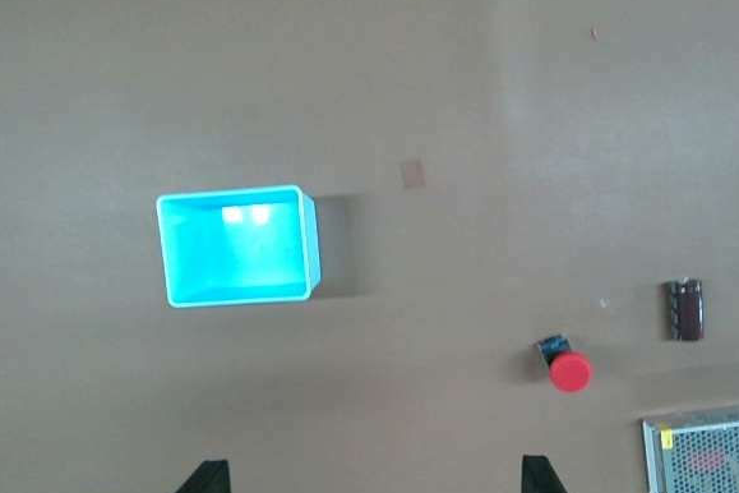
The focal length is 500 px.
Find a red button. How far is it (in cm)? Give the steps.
Position in the image: (572, 372)
Opposite edges: (550, 371), (591, 371)
Size in pixels = 591 − 550 = 41 px
Actual size ≈ 3.8 cm
Depth = focal length × actual size ÷ size in pixels = 500 × 3.8 ÷ 41 = 46.3 cm
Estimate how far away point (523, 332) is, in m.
0.54
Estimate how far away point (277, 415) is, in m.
0.57
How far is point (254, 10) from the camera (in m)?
0.52
